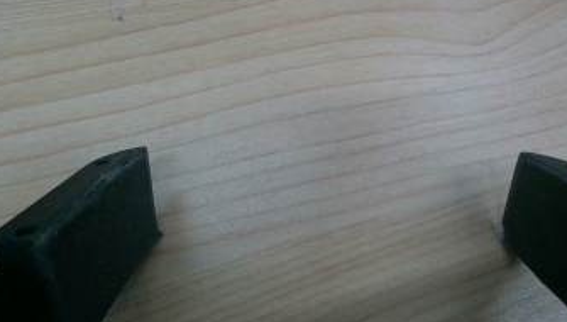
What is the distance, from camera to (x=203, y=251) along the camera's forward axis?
0.325 ft

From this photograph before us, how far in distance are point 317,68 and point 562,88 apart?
3.18 inches

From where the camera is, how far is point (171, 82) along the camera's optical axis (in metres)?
0.120

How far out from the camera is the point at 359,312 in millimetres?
92

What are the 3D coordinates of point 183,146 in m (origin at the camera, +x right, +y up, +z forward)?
(-0.030, 0.004, 0.111)

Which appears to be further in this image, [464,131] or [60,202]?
[464,131]

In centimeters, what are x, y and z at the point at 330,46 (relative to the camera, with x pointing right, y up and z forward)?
(1.6, 3.9, 12.4)

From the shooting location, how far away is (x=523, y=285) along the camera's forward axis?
94 mm

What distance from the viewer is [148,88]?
0.390ft

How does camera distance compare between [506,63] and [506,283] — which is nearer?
[506,283]

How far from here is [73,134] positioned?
0.113 meters

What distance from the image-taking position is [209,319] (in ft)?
0.304

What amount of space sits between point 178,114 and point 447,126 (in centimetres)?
8.4

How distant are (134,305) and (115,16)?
98 millimetres

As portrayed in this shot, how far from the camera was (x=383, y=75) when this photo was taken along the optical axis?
0.391 feet

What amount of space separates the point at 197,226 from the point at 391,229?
0.175 feet

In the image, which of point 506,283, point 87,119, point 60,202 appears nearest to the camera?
point 60,202

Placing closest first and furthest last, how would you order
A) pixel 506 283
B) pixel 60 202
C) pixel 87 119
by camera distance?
pixel 60 202, pixel 506 283, pixel 87 119

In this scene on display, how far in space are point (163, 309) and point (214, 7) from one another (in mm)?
100

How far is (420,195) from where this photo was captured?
0.103 m

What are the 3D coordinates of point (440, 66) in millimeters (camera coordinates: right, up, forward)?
(53, 31, 120)

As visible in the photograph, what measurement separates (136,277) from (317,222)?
5.0 cm
